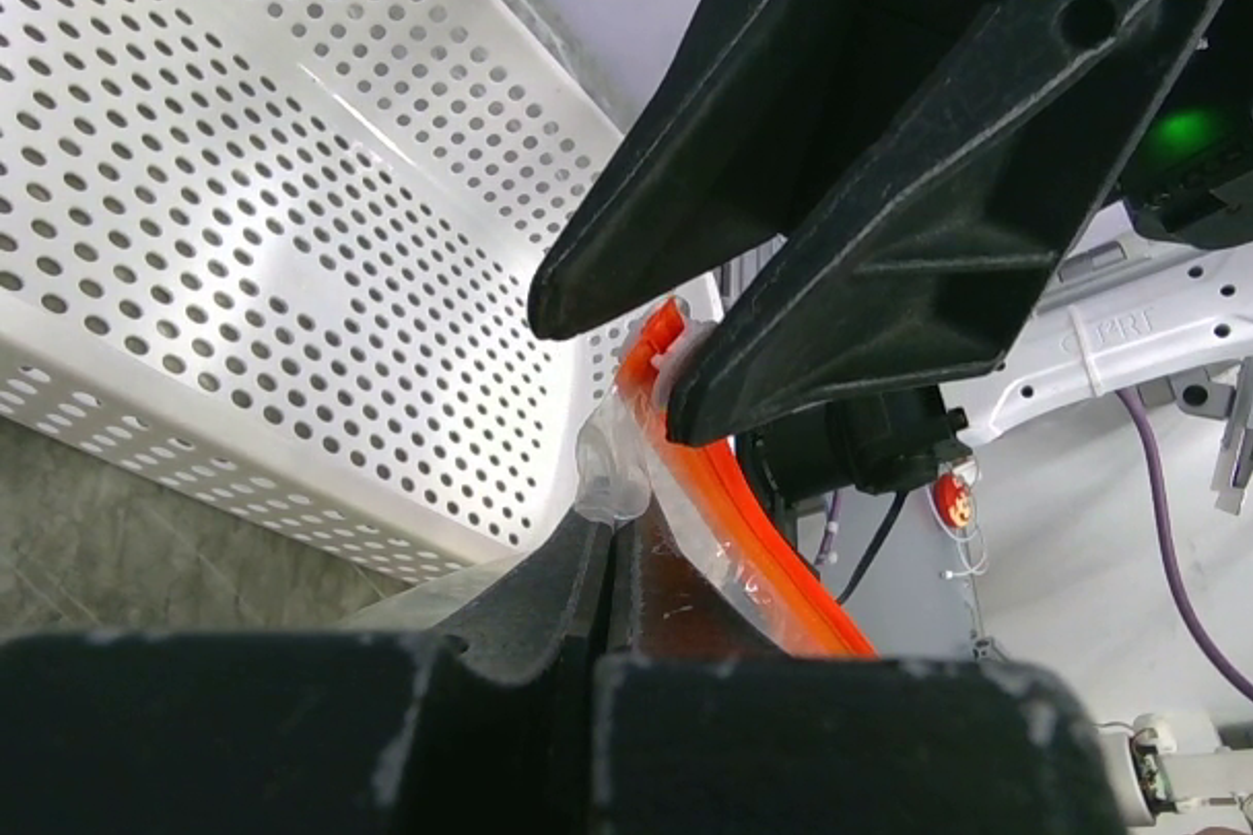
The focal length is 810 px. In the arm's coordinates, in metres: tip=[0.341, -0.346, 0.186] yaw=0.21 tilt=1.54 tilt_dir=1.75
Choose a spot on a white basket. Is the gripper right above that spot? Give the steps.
White basket: at (295, 159)
Spot straight below the gripper: (624, 498)
Offset right in the picture ≈ -0.034 m
Offset up in the picture ≈ 0.200 m
Picture right, in the arm's axes = (cos(yaw), sin(yaw)) = (cos(0.21), sin(0.21)) = (0.978, 0.208)
Picture up, in the arm's axes = (-sin(yaw), cos(yaw)) = (-0.208, 0.978)
Move = offset right × picture right + offset up × picture up = -0.034 × (0.978, 0.208) + 0.200 × (-0.208, 0.978) = (-0.075, 0.189) m
Goal = tip + move = (0.341, -0.346) + (-0.075, 0.189) = (0.266, -0.157) m
Distance to move = √((-0.075)² + 0.189²) = 0.203 m
Lined up (within 0.02 m)? 0.203 ≥ 0.02, so no
